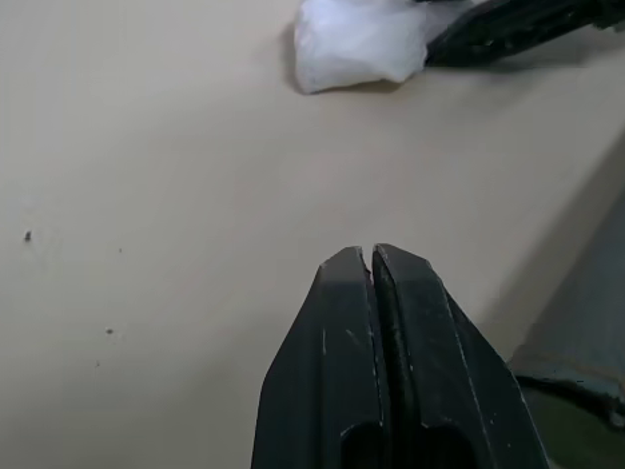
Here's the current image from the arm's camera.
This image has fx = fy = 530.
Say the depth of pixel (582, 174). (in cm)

18.0 centimetres.

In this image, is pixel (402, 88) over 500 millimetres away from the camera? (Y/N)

N.

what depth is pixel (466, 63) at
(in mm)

228 millimetres.

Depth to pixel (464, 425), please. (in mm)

58 millimetres.

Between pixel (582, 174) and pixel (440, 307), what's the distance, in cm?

13.5 centimetres.

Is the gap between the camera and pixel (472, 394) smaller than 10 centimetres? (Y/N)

Y.

